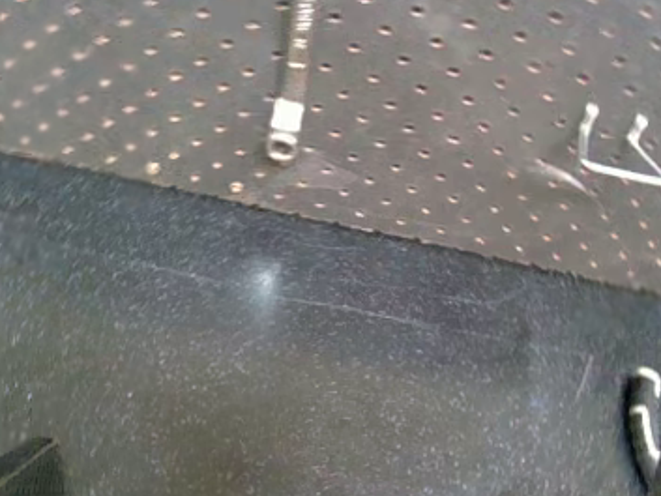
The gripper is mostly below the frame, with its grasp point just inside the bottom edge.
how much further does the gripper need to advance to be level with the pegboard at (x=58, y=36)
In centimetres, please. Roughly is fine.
It's 26cm.
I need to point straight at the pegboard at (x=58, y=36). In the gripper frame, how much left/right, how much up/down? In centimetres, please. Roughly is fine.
You'd move 17cm to the left and 3cm up.
